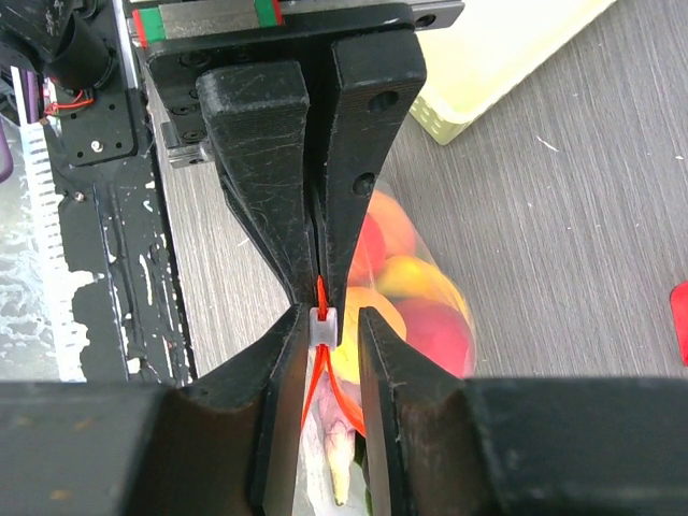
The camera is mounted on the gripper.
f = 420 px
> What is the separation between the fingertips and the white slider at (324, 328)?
1.2 centimetres.
